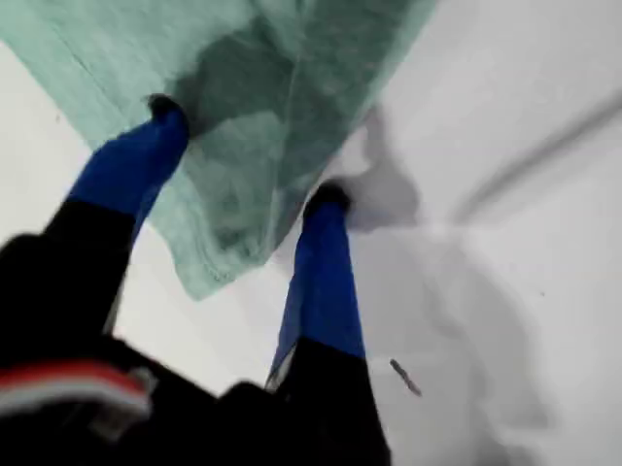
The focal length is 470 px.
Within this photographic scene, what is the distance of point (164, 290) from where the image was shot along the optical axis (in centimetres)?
20.3

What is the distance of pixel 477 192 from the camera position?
132 mm

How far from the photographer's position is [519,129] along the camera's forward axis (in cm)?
12.0

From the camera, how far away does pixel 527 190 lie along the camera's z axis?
0.418 ft

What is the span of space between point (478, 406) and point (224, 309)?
0.346 ft

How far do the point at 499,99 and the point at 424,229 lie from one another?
0.043m

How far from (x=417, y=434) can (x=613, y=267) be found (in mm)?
110

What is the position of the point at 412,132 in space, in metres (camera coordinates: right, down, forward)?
(0.028, -0.028, 0.129)

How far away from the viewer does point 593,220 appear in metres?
0.126

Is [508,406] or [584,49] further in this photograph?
[508,406]

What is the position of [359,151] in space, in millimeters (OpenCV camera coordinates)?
(15, -23, 135)

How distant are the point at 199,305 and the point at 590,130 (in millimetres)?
152

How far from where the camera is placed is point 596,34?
0.339ft

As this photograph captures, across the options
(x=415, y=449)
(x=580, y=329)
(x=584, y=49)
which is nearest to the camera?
(x=584, y=49)

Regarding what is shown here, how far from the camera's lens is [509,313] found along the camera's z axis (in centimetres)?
15.1

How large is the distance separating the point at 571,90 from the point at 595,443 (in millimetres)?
130

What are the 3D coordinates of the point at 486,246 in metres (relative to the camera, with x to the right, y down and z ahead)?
(0.053, 0.003, 0.141)

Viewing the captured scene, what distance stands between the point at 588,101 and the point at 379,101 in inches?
1.89

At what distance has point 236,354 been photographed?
0.212 m

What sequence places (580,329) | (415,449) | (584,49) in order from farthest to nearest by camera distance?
1. (415,449)
2. (580,329)
3. (584,49)

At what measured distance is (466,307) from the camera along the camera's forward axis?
15.6 cm

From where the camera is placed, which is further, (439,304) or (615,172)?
(439,304)

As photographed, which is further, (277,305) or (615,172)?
(277,305)
